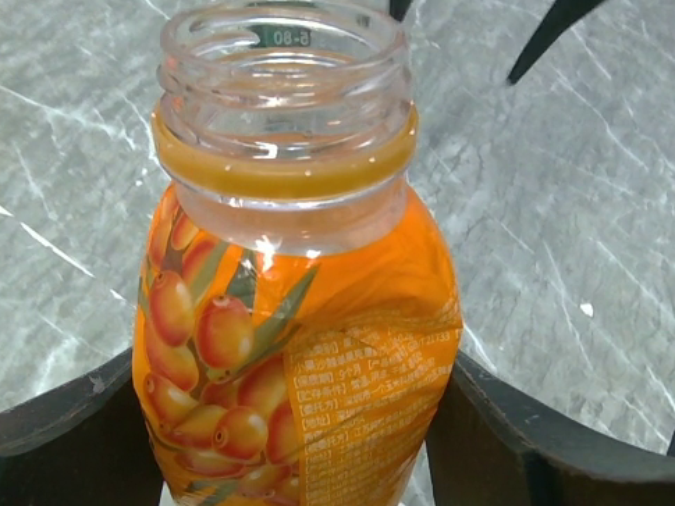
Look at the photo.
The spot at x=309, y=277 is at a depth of 8 centimeters.
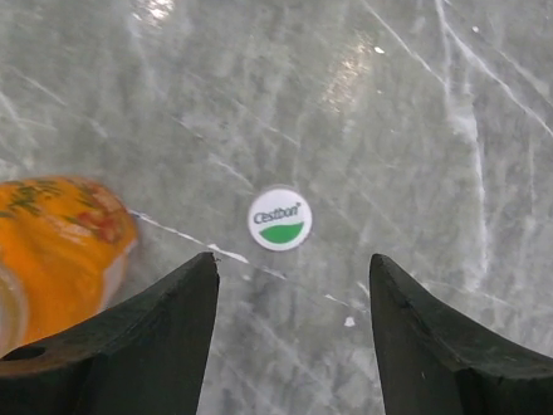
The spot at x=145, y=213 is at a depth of 25 centimeters.
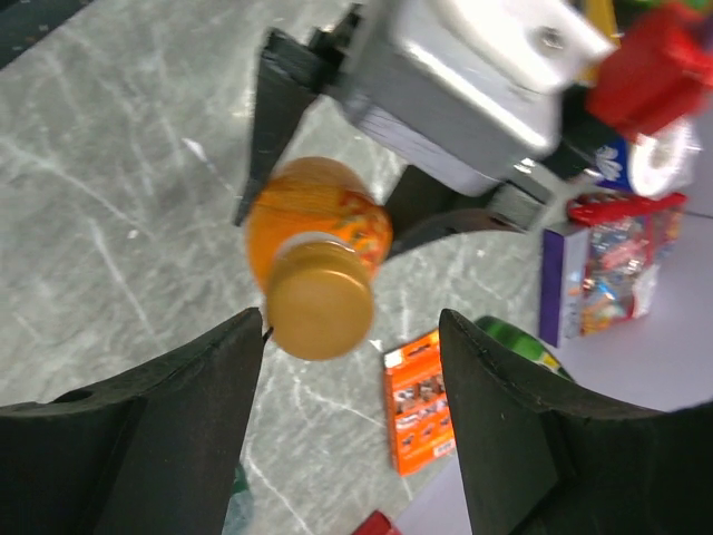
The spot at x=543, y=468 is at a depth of 6 centimeters.
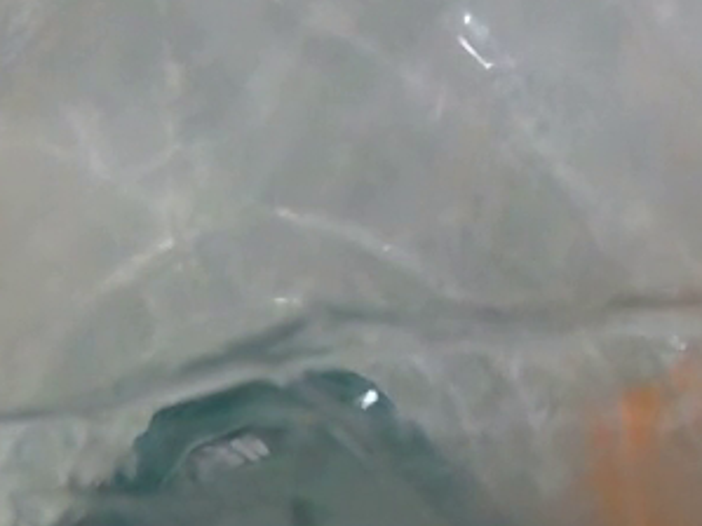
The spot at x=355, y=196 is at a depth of 43 centimeters.
